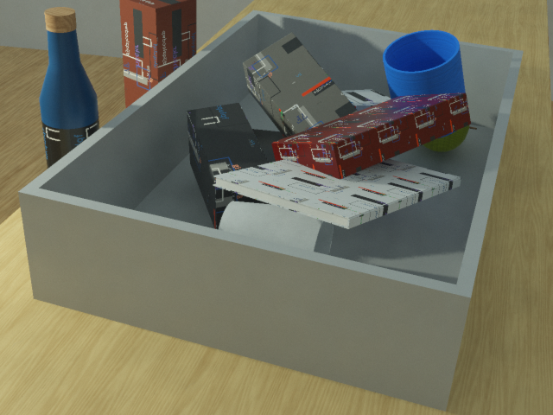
**Question:** How far apart are the surface at <317, 403> and the book located at <336, 194> in real space, point to point? Use centimeters. Roughly is fine. Reply in plain English.
**Answer:** The vector from the surface at <317, 403> to the book located at <336, 194> has a length of 18 cm.

**Question:** Estimate depth: the surface at <317, 403>. Use centimeters. Roughly is fine. Reply in plain English.
**Answer:** In camera coordinates, the surface at <317, 403> has a depth of 66 cm.

**Question:** What's the straight distance from the surface at <28, 220> over to the box located at <375, 133>? Use centimeters. Roughly is fine. Reply in plain English.
**Answer:** Straight-line distance, the surface at <28, 220> to the box located at <375, 133>: 34 cm.

**Question:** Distance, the surface at <451, 348> to the surface at <507, 403>? Use centimeters. Roughly is fine. Reply in plain English.
**Answer:** Going straight from the surface at <451, 348> to the surface at <507, 403> covers 9 cm.

**Question:** Depth of the book located at <336, 194> from the viewer? Use centimeters. Roughly is fine. Reply in plain English.
**Answer:** The z-distance from the camera to the book located at <336, 194> is 70 cm.

**Question:** Which is closer: the box located at <375, 133>, the surface at <451, 348>? Reply in plain English.
**Answer:** Depth-wise, of the box located at <375, 133> and the surface at <451, 348>, the nearer is the surface at <451, 348>.

**Question:** Estimate how far from the lens the surface at <507, 403> is. Use centimeters. Roughly is fine. Reply in plain English.
**Answer:** The surface at <507, 403> is at a depth of 67 cm.

**Question:** What depth does the camera see the surface at <28, 220> at? Use centimeters. Roughly is fine. Reply in plain English.
**Answer:** The z-distance from the camera to the surface at <28, 220> is 71 cm.

